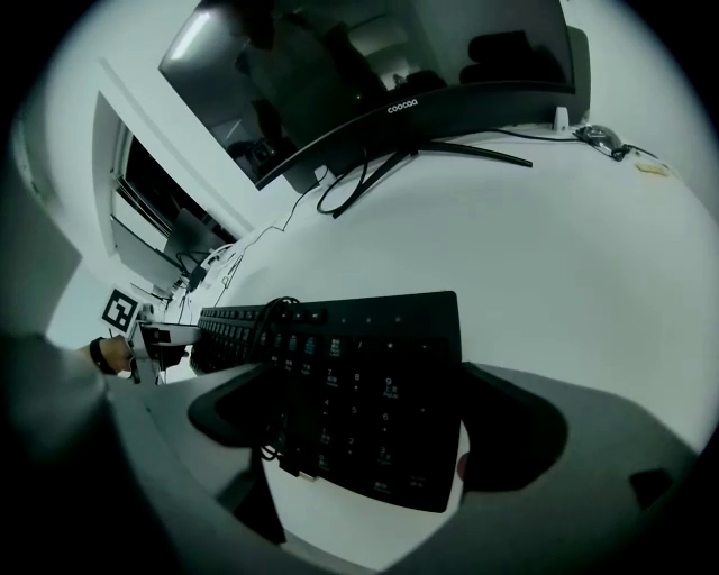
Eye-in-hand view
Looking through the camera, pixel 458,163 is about 8 in away.
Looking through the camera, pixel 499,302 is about 4 in away.
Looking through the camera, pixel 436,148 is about 10 in away.
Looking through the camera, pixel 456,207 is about 7 in away.
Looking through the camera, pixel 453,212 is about 7 in away.
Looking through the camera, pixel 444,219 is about 7 in away.
